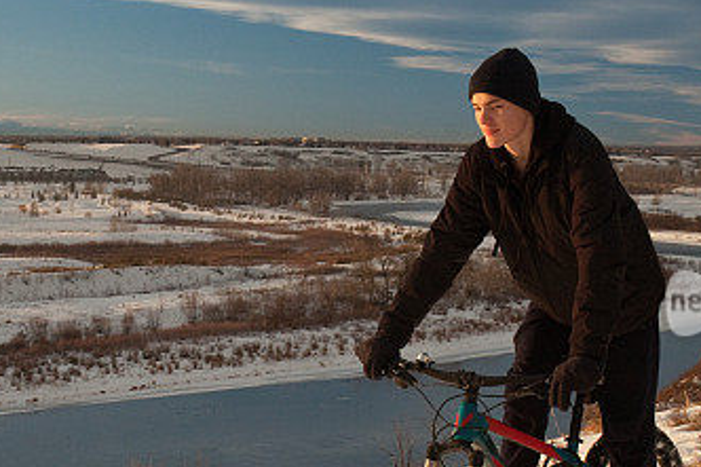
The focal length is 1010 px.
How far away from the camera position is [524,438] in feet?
11.4

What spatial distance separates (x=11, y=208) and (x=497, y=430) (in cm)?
5198

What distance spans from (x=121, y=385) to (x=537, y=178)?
18593mm

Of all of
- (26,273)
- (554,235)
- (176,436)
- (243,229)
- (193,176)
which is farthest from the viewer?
(193,176)

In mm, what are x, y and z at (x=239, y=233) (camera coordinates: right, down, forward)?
(-5129, 46, 46445)

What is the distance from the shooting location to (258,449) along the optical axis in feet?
53.9

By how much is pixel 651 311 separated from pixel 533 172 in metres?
0.72

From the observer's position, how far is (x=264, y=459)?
15.8 meters

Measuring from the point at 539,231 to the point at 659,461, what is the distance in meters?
1.45

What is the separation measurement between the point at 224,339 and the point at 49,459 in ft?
30.6

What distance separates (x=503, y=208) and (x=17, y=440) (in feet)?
50.1

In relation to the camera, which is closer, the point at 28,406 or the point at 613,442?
the point at 613,442

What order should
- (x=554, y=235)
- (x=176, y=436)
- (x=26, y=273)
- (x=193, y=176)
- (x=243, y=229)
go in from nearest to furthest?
(x=554, y=235), (x=176, y=436), (x=26, y=273), (x=243, y=229), (x=193, y=176)

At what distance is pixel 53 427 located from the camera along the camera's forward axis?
58.9ft

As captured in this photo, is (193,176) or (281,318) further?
(193,176)

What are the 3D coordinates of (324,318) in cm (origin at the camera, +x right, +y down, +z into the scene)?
(-75, 236, 2789)

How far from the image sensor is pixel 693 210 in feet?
202

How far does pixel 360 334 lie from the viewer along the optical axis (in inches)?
999

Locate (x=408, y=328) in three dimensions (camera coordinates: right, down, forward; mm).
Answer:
(197, 332, 3504)

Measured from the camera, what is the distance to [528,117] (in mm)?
3362

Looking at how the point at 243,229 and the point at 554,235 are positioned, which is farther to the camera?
the point at 243,229

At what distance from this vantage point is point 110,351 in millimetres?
23175

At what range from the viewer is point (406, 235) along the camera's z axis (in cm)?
4414
